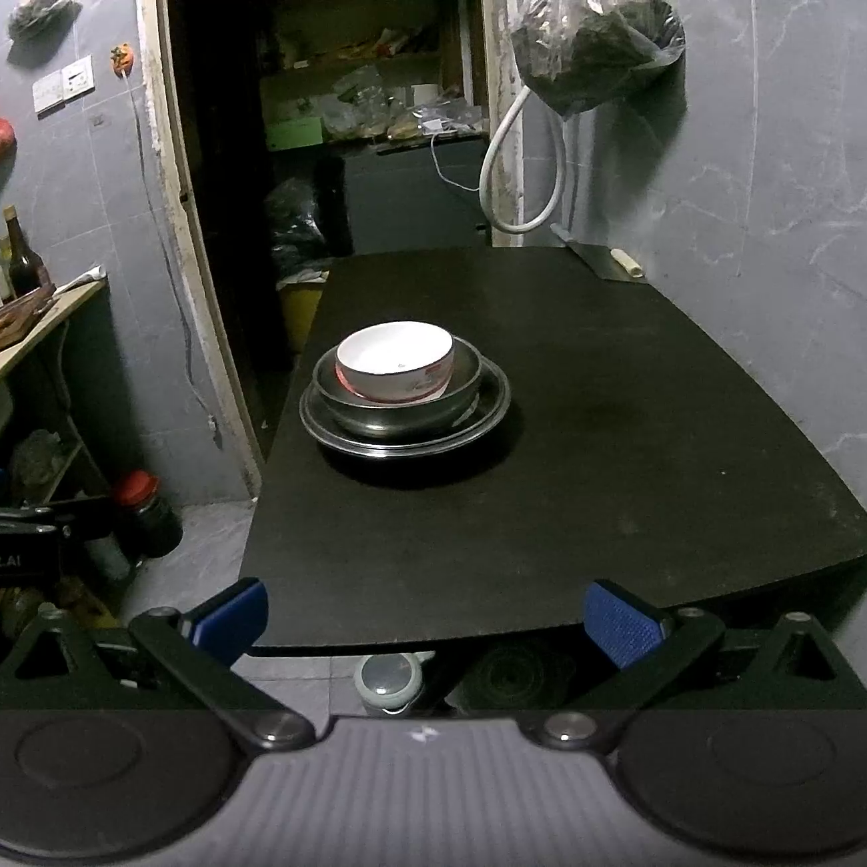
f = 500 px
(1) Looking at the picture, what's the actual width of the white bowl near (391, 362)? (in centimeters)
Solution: 8.2
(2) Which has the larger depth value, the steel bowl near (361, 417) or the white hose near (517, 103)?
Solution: white hose
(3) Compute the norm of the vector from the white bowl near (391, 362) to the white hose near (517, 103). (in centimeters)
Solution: 74.7
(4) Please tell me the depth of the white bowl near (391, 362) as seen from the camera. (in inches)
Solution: 13.3
